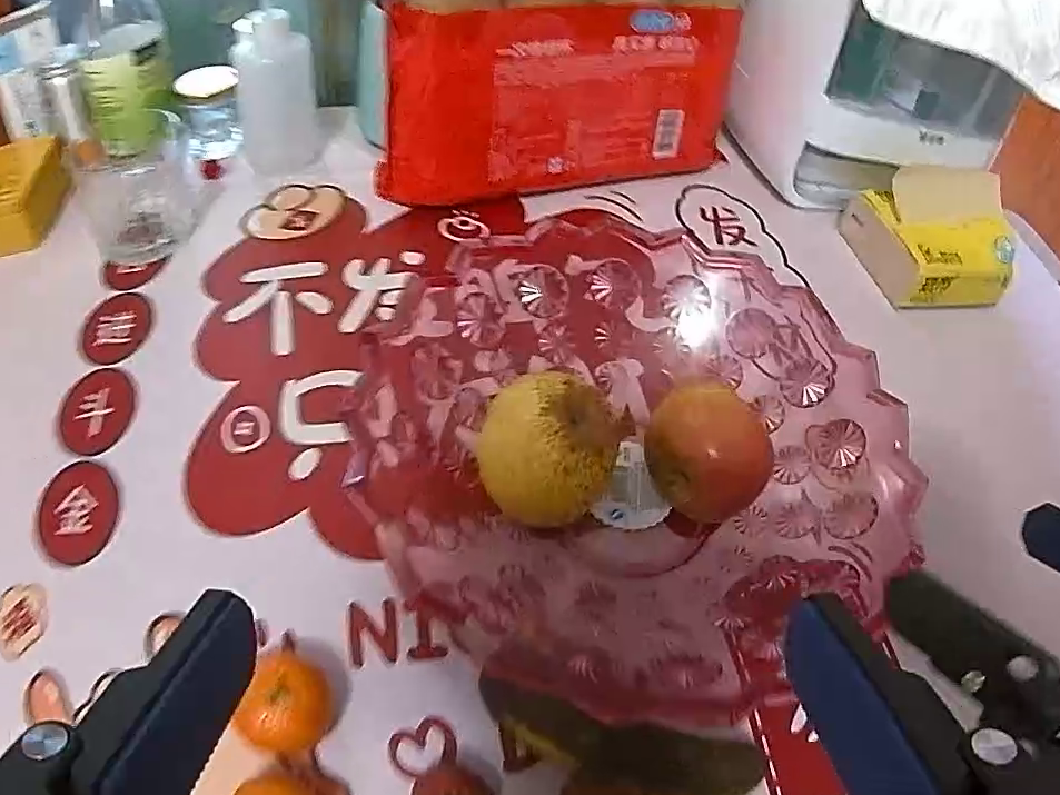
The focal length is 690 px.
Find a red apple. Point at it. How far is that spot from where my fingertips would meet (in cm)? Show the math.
Where the fingertips would meet: pixel (510, 590), depth: about 13.1 cm
Red apple: pixel (711, 457), depth: about 29.7 cm
Forward = object depth - fingertip depth = 29.7 - 13.1 = 16.6 cm
Right of the fingertips: about 8.9 cm
Down from the fingertips: about -1.4 cm
Total distance = sqrt(forward^2 + right^2 + down^2) = sqrt(16.6^2 + 8.9^2 + (-1.4)^2) = 18.9 cm
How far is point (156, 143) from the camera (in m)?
0.38
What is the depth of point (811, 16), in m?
0.41
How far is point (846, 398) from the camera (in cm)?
33.6
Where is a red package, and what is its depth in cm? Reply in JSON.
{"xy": [501, 101], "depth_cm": 41.9}
